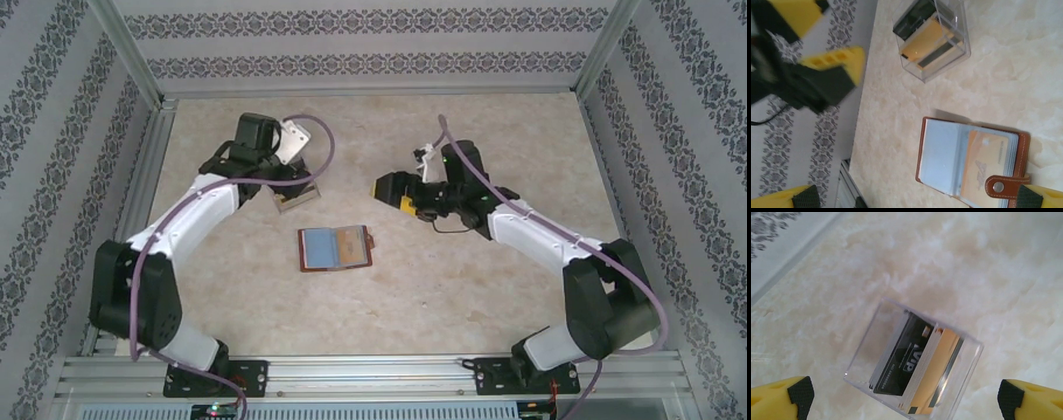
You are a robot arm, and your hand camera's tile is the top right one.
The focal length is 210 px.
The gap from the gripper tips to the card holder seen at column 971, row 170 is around 7 inches.
